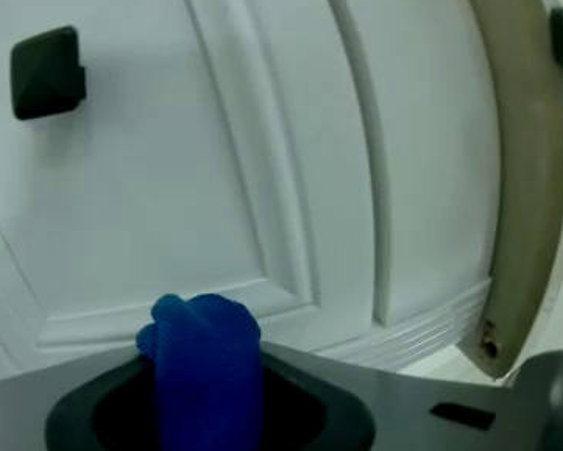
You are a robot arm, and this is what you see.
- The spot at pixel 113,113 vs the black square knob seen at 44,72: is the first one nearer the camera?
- no
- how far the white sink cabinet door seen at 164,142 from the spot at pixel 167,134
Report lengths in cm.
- around 0.3 cm
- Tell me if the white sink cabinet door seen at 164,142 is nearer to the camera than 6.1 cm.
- no
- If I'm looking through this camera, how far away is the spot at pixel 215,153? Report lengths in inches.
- around 3.5 in
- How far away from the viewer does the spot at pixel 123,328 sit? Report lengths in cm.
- around 9.3 cm
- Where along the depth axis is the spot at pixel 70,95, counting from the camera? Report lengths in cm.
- around 4.9 cm
